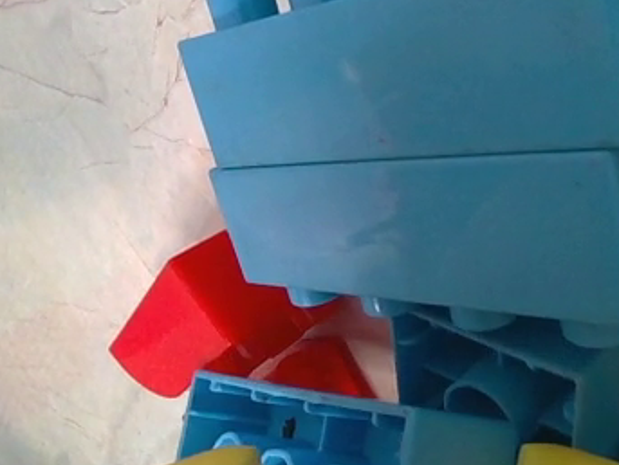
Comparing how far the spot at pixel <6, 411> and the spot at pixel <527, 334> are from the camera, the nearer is the spot at pixel <527, 334>.
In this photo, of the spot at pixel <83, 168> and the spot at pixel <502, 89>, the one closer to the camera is the spot at pixel <502, 89>.
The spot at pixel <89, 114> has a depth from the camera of 192 mm.
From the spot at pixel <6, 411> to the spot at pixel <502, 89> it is 370 mm.
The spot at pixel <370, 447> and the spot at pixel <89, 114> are 127 mm apart.
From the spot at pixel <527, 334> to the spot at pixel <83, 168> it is 151 mm.
